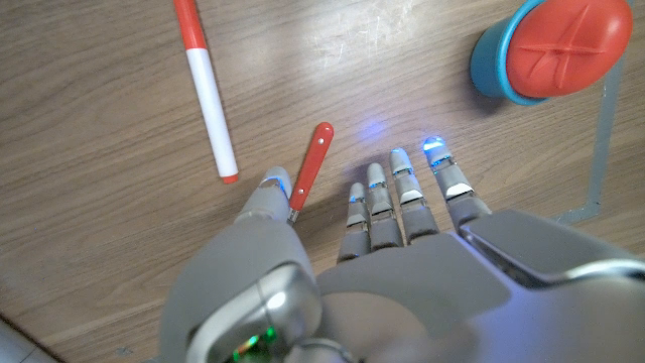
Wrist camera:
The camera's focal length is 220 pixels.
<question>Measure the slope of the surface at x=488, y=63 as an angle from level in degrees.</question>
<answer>77</answer>
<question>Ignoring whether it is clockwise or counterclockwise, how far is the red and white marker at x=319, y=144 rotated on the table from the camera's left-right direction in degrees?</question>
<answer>66</answer>
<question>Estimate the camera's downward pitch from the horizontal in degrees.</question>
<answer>72</answer>
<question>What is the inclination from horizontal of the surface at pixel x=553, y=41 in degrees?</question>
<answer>53</answer>
